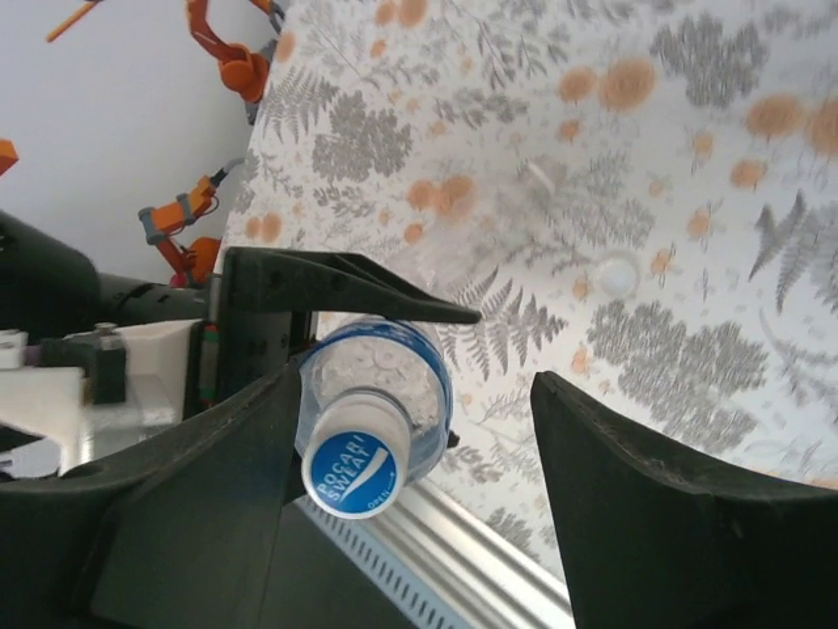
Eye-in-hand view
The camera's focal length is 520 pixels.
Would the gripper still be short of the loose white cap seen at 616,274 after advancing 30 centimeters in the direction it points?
no
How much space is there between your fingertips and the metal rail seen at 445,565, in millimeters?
386 millimeters
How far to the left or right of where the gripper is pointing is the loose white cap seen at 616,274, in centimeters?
right by 15.0 centimeters
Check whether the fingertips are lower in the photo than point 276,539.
no
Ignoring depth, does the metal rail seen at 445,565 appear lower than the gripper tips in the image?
yes
